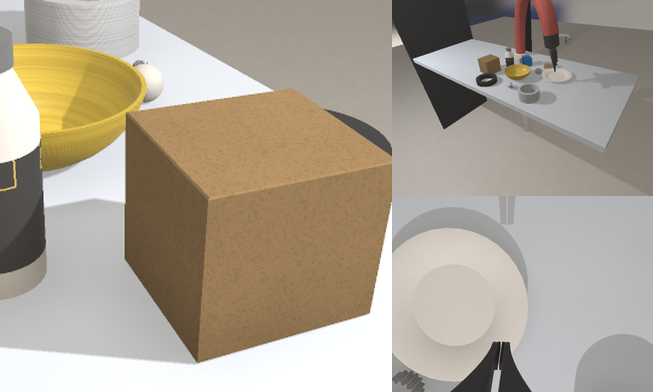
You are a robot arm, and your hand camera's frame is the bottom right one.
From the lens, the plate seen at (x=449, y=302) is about 19.1 cm away.
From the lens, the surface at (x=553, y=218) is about 19.3 cm away.
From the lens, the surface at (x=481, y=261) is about 18.3 cm away.
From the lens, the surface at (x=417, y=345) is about 18.7 cm away.
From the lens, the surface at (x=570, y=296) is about 20.0 cm away.
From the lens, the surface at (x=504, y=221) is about 19.1 cm away.
